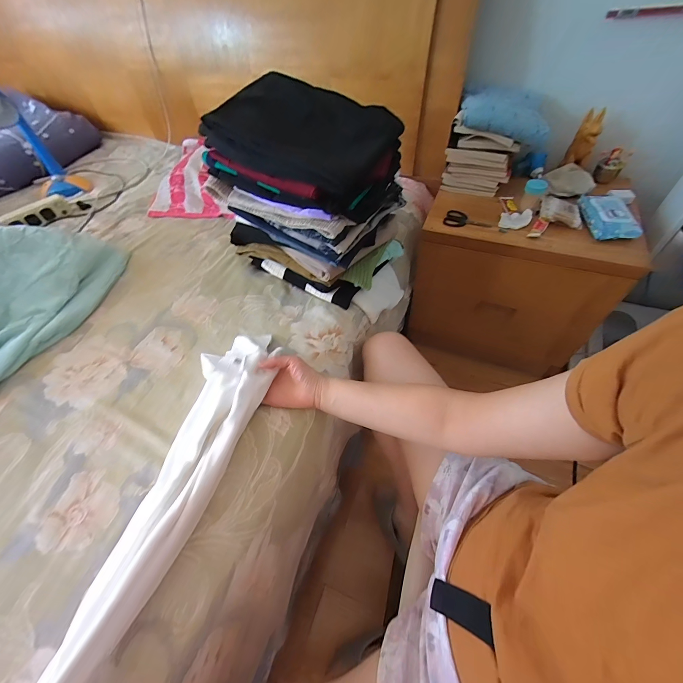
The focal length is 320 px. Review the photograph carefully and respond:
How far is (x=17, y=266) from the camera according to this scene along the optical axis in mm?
688

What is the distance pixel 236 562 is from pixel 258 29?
121.0 cm

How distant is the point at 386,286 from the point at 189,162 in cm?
78.5

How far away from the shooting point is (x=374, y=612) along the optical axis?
75.0 cm

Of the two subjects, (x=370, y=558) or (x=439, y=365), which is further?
(x=439, y=365)

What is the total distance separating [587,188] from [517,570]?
3.070 feet

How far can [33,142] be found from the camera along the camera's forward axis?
3.361ft

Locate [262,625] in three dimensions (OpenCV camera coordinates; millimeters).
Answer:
(-124, 446, 498)

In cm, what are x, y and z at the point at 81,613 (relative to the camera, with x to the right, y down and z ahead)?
(-30.6, 32.0, 37.2)

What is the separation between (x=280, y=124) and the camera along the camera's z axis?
0.56m

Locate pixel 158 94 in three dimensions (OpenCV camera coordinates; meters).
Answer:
(-0.629, -0.848, 1.087)

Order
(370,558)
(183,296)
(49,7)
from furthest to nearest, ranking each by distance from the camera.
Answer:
(49,7)
(370,558)
(183,296)

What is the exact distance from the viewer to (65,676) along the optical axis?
311mm

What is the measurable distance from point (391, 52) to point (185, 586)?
3.510ft

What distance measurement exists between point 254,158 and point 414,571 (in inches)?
28.12

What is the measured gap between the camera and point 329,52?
0.81m

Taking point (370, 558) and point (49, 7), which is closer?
point (370, 558)

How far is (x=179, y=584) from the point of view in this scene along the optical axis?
401 mm

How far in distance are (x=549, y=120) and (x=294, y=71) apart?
691mm

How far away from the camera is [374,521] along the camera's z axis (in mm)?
871

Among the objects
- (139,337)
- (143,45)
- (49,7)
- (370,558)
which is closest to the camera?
(139,337)

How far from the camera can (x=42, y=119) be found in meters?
1.18

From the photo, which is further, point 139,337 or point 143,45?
point 143,45
